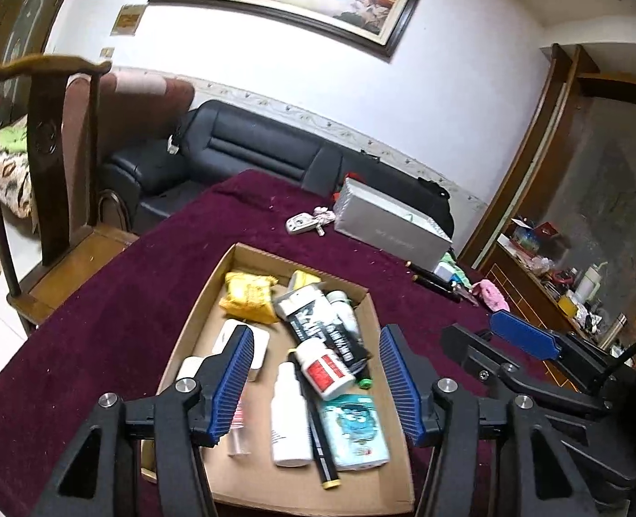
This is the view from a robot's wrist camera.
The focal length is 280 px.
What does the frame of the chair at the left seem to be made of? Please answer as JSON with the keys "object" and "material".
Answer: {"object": "chair frame", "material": "wood"}
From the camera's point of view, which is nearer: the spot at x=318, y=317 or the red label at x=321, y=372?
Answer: red label
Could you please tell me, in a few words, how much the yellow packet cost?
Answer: Can't tell from the photo.
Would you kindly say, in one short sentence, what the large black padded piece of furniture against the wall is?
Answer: It is a sofa.
